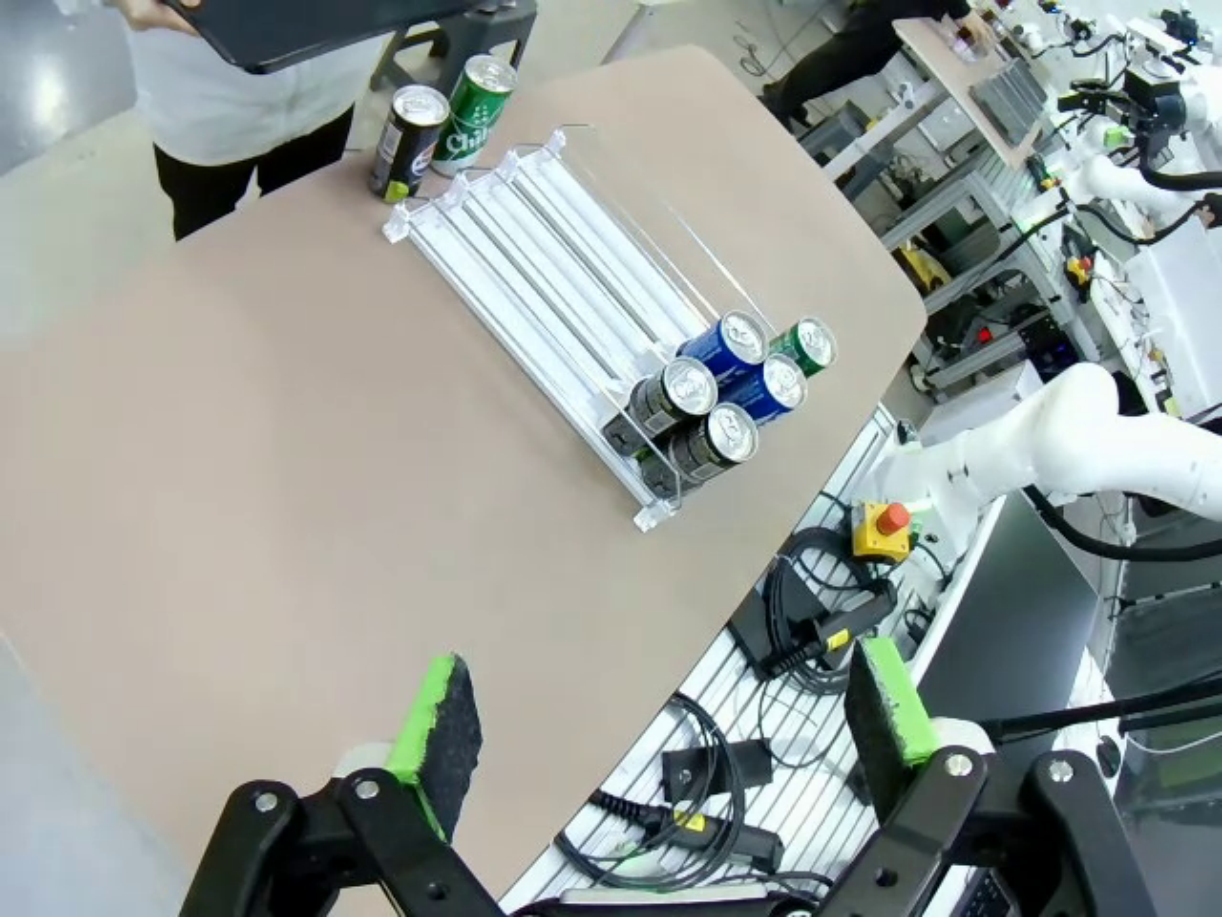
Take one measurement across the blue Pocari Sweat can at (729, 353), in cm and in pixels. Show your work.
Physical span ≈ 4.6 cm
Opposite edges: (712, 328), (742, 372)
Span in pixels = sqrt((742 - 712)^2 + (372 - 328)^2) = 53 px
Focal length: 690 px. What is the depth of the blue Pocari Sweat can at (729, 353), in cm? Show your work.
Depth = focal length * physical span / span in pixels = 690 * 4.6 / 53 = 59.9 cm
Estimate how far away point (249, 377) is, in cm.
50.7
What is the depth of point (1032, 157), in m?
2.160
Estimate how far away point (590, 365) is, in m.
0.665
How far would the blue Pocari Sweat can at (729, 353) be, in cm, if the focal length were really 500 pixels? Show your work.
Depth = focal length * physical span / span in pixels = 500 * 4.6 / 53 = 43.4 cm
